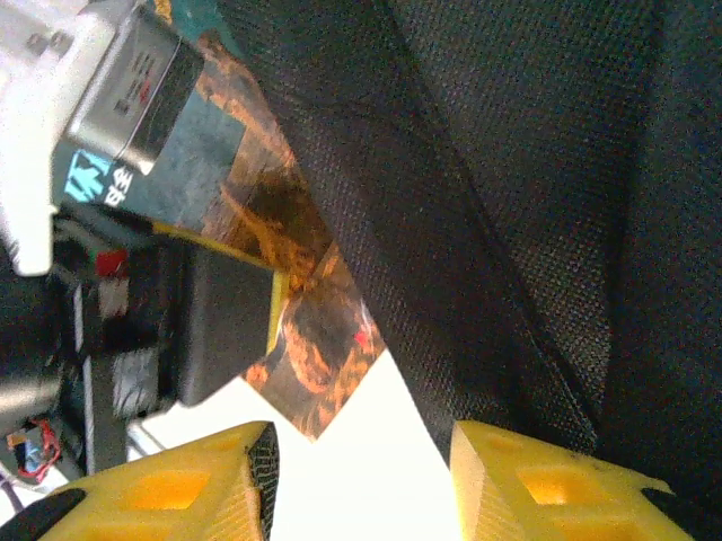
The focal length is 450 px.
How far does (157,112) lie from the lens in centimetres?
13.5

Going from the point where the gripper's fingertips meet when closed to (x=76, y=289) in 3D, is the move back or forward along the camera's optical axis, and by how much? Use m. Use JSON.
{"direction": "forward", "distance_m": 0.022}

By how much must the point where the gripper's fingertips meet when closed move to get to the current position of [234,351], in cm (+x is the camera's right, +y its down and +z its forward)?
(-4.8, -0.7, 7.1)

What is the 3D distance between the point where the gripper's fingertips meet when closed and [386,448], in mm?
132

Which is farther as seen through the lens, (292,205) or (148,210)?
(148,210)

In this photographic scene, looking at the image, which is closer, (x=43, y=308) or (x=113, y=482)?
(x=113, y=482)

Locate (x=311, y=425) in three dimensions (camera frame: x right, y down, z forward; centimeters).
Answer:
(-2.5, 7.7, 22.8)

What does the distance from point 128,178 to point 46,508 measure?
0.724 ft

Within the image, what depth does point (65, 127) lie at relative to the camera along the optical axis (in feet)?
0.386

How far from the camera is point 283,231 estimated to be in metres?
0.207

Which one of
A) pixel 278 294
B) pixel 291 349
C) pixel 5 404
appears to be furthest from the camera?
pixel 291 349

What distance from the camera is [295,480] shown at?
9.57 inches

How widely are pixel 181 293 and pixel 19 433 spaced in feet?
0.985

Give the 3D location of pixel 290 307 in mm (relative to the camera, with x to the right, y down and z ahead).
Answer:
(-34, 15, 214)

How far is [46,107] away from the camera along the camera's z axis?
110 millimetres

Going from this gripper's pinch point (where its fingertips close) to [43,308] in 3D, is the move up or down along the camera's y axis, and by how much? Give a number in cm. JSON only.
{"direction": "up", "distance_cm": 2.6}

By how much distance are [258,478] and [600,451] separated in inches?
2.55

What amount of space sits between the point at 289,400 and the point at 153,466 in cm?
16.1

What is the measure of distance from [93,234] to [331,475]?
167 mm

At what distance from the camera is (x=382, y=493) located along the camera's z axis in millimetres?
221

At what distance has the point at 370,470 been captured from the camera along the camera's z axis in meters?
0.221

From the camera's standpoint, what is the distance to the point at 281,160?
0.201 metres

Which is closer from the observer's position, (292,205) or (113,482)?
(113,482)

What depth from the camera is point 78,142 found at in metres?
0.122

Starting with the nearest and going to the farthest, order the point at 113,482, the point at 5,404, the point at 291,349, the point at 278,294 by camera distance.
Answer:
the point at 113,482
the point at 5,404
the point at 278,294
the point at 291,349

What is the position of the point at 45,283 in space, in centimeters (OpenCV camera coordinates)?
(-8.7, 0.2, 12.1)

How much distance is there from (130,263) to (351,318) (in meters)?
0.100
